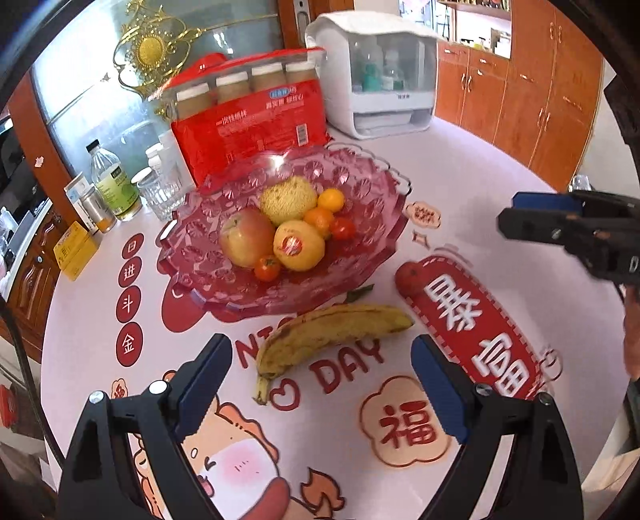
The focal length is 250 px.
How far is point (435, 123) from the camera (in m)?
0.551
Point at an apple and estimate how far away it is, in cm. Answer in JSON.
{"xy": [246, 238], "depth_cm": 24.6}
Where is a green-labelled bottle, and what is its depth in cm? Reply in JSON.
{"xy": [114, 186], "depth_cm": 34.6}
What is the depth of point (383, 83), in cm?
38.4
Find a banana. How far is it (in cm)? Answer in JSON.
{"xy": [328, 332], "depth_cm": 20.2}
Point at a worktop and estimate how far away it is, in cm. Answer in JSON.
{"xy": [500, 168], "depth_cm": 40.1}
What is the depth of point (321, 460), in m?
0.162
